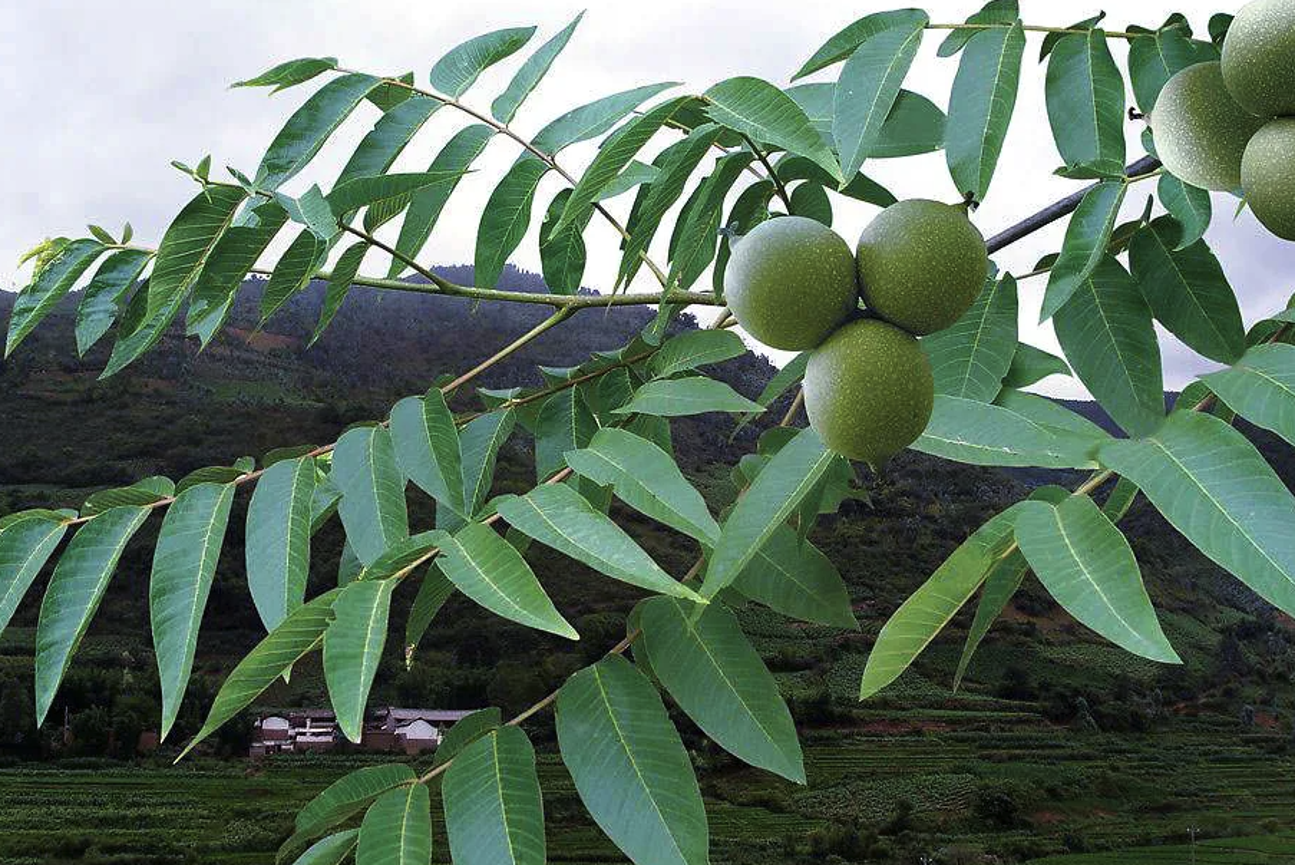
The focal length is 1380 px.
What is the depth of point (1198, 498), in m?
0.41
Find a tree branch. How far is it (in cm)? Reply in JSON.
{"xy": [1060, 208], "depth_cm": 51.3}
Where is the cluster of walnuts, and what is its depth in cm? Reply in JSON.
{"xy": [848, 340], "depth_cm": 39.2}
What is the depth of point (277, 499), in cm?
55.2
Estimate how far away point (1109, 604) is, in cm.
39.3
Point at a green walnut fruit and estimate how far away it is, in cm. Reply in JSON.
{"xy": [869, 390], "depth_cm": 38.5}
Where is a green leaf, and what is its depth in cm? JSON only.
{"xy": [184, 584], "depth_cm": 50.9}
